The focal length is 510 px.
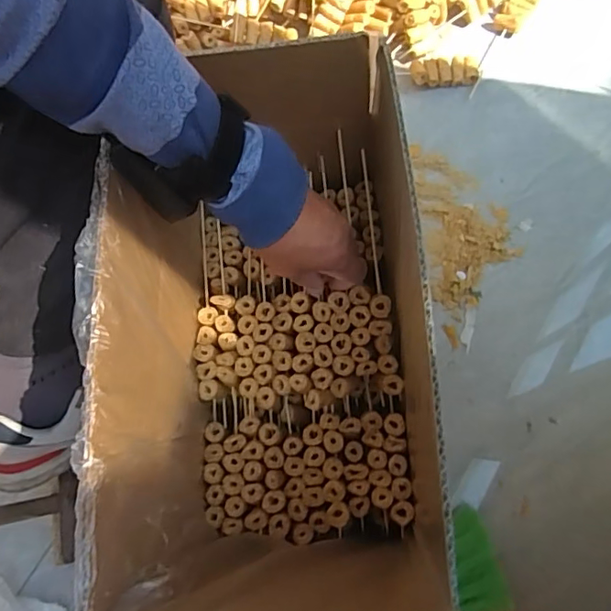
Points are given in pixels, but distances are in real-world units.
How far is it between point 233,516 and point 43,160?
343mm

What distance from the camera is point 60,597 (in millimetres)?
598

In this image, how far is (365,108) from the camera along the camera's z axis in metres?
0.45

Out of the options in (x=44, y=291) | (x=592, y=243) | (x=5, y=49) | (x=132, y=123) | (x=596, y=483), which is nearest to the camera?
(x=5, y=49)

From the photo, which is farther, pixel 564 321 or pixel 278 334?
pixel 564 321

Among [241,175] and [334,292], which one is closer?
[241,175]

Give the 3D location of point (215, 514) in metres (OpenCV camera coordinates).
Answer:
(-0.083, 0.191, 0.480)

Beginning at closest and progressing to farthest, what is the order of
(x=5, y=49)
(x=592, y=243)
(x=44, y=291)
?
(x=5, y=49) < (x=44, y=291) < (x=592, y=243)

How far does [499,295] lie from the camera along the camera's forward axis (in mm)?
630

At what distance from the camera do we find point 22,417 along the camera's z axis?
1.685 ft

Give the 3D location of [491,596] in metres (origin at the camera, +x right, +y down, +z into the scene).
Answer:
(0.179, 0.281, 0.509)

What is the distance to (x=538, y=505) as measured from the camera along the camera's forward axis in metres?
0.56

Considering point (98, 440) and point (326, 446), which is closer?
point (98, 440)

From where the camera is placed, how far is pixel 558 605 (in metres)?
0.54

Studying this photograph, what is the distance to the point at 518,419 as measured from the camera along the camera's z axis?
595 millimetres

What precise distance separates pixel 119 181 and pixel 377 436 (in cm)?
31.2

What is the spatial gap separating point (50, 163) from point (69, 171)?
1.4 cm

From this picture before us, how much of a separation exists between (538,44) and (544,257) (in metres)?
0.32

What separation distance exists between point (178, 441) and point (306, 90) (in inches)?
11.78

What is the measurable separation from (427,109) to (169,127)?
0.49 meters

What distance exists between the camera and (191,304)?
0.50m

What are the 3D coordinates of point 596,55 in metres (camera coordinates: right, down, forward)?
(0.401, -0.344, 0.695)

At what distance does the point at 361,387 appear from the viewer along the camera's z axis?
509mm
